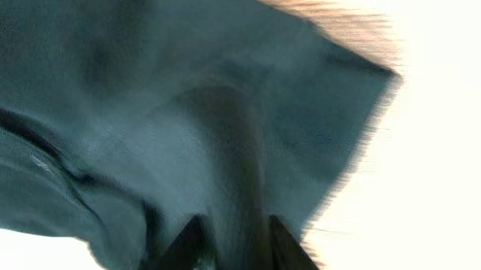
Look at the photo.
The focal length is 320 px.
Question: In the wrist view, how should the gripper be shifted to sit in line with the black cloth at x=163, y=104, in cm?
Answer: left: 3.9, then up: 0.5

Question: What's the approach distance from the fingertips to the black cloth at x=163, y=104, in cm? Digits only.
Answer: 8.4

